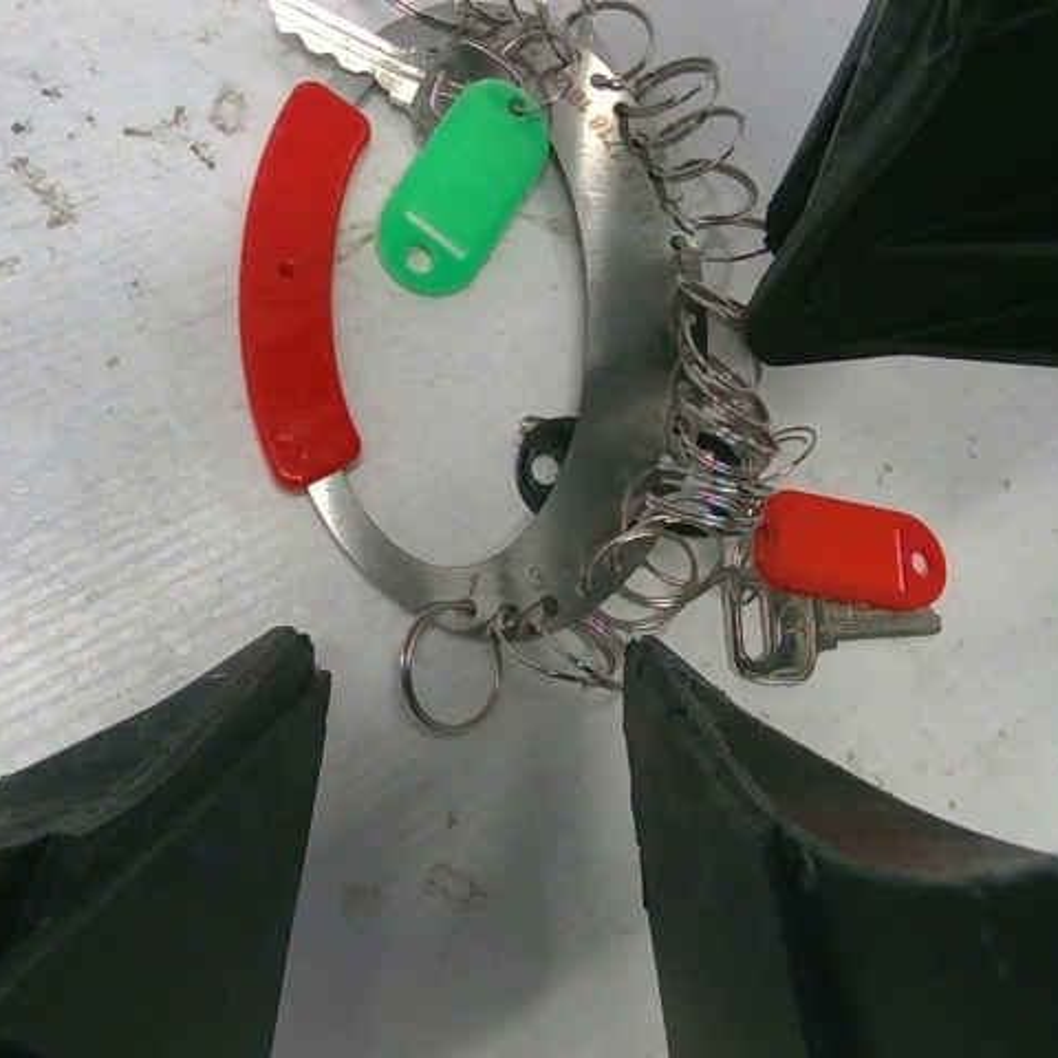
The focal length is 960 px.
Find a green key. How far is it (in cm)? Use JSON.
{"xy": [474, 170], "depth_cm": 18.9}
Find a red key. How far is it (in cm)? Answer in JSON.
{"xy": [851, 552], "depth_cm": 20.0}
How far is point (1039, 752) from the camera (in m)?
0.212
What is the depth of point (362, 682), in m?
0.173
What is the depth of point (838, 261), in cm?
15.5
